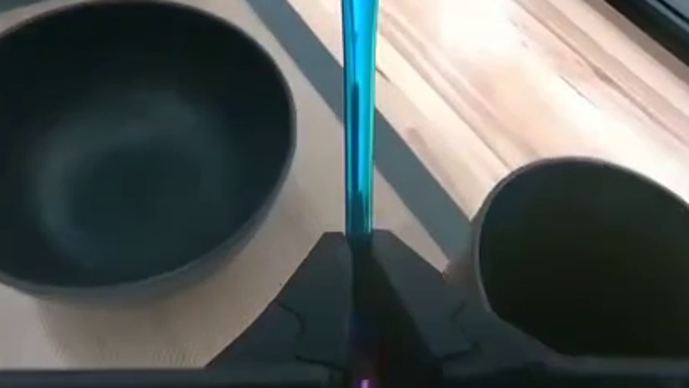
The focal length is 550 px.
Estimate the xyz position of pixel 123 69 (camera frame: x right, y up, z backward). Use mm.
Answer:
(-113, 63, -265)

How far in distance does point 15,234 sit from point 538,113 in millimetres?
304

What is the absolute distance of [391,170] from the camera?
1.031ft

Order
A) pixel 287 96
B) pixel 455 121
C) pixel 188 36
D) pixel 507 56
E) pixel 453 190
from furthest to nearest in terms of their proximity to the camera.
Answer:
pixel 507 56, pixel 455 121, pixel 453 190, pixel 188 36, pixel 287 96

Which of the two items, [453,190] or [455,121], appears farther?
[455,121]

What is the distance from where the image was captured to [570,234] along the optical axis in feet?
0.615

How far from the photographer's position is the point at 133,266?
0.815 feet

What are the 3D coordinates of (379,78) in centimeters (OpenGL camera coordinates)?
(2.2, 7.5, -35.1)

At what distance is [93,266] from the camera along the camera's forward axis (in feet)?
0.803

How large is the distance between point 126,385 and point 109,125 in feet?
0.875

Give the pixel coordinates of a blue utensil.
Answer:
(357, 7)

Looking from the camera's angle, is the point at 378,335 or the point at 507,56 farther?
the point at 507,56

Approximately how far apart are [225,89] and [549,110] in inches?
8.31

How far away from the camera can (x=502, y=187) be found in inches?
6.13

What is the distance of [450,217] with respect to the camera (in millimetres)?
304

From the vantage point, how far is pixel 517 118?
34.9 cm

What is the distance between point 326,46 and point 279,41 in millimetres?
31

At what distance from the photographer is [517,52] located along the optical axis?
381 mm
